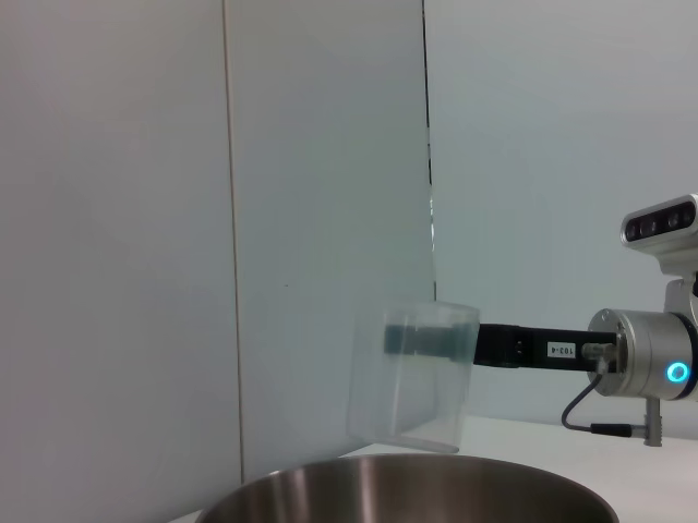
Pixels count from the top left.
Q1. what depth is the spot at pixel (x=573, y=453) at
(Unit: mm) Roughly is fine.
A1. 746 mm

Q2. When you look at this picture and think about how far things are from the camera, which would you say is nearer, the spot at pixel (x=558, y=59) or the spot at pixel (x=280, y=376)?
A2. the spot at pixel (x=280, y=376)

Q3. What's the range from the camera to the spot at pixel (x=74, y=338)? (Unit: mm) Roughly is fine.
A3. 551 mm

